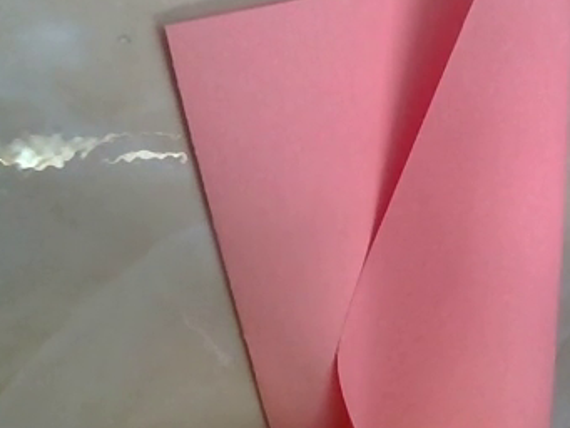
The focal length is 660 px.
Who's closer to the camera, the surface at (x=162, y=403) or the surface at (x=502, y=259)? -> The surface at (x=162, y=403)
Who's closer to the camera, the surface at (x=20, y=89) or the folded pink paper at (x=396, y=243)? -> The surface at (x=20, y=89)
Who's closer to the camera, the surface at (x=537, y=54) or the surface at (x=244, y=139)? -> The surface at (x=244, y=139)
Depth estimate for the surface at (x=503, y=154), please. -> About 103 millimetres
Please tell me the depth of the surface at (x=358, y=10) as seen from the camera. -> About 89 millimetres
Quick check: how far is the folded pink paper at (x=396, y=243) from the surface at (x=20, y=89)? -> About 53 millimetres
